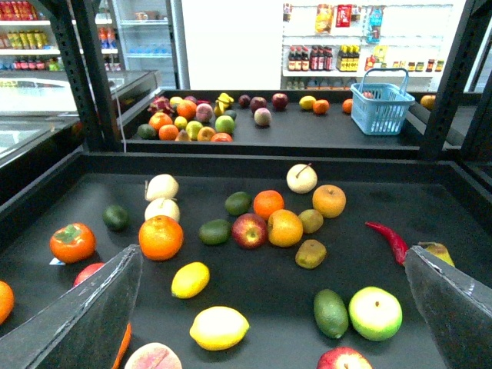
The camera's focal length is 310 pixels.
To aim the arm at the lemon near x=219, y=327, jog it 2.0 inches left and 14.8 inches down.
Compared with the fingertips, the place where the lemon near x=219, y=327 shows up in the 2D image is lower.
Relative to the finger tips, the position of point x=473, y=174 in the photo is higher.
